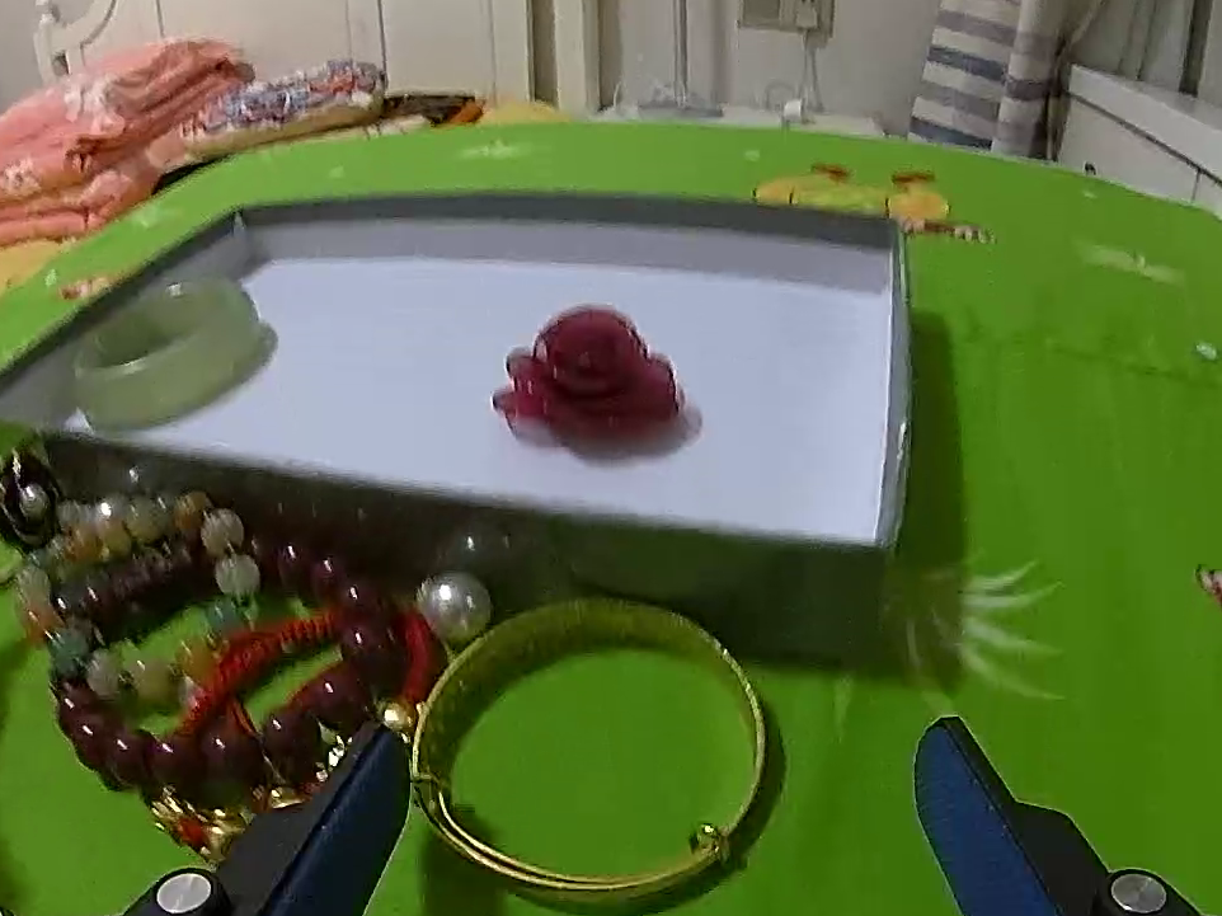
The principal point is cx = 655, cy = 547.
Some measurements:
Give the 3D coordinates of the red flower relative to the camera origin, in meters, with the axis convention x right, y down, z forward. [-0.018, -0.038, 0.191]
